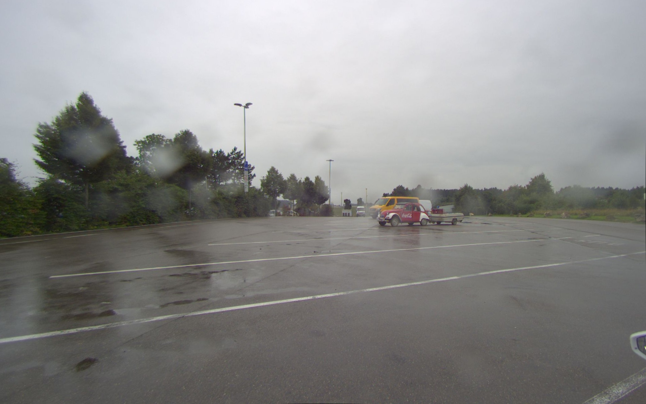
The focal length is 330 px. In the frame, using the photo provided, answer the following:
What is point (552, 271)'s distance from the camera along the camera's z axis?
7.51 metres

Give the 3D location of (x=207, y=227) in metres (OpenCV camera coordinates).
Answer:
(-5.89, 1.12, 16.46)

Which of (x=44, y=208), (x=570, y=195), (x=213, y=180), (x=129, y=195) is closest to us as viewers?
(x=44, y=208)

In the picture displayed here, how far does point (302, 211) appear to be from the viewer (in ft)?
151

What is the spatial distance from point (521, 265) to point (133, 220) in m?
19.1

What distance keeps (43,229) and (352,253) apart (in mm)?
14546

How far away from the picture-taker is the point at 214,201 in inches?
1062

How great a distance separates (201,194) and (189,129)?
477 cm

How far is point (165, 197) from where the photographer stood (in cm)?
2117

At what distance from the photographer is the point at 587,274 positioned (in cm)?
727

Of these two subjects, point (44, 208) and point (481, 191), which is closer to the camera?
point (44, 208)

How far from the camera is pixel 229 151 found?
60.4m

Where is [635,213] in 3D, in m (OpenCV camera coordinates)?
(23.81, 0.69, 25.46)

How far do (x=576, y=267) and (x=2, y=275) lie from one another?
62.9ft

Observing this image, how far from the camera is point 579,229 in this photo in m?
18.6

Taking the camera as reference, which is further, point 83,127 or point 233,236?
point 83,127

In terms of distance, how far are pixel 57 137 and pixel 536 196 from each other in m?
78.2

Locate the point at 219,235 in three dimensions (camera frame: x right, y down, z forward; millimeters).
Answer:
(-4302, 1214, 13453)

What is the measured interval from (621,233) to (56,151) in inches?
1092

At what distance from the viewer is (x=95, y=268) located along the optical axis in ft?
55.0

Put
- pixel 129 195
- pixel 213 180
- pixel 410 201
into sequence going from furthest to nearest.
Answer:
pixel 213 180, pixel 410 201, pixel 129 195

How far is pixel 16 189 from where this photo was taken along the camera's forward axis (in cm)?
1329

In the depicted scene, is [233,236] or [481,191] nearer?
[233,236]
